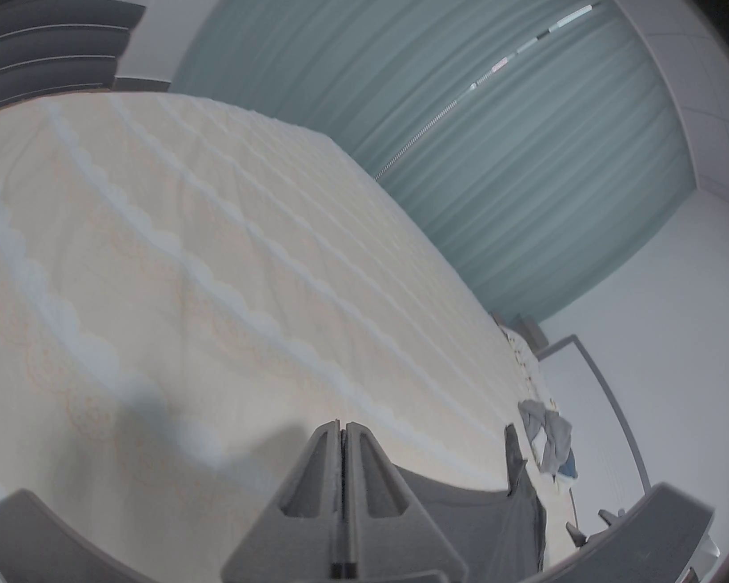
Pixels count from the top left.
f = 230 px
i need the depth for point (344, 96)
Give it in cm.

roughly 108.3 cm

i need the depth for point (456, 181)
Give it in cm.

roughly 125.8 cm

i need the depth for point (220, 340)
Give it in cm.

roughly 10.9 cm

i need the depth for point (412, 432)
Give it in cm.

roughly 18.1 cm

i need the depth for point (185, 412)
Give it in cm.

roughly 7.4 cm

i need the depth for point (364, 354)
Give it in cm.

roughly 19.9 cm

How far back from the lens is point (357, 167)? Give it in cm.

roughly 93.5 cm

